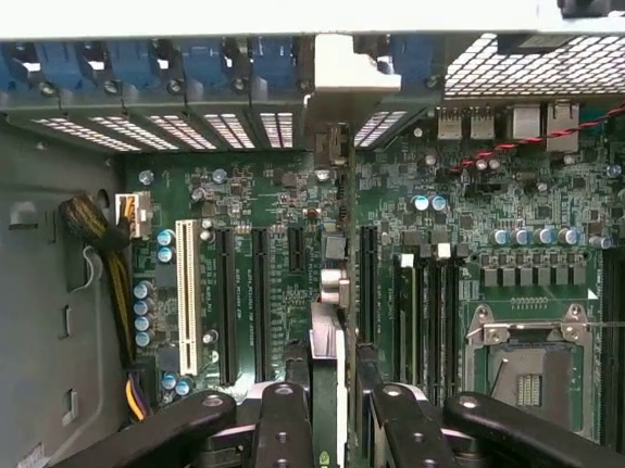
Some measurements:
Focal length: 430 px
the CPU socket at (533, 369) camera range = 25 cm.
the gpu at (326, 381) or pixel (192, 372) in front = The gpu at (326, 381).
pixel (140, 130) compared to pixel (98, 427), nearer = Pixel (140, 130).
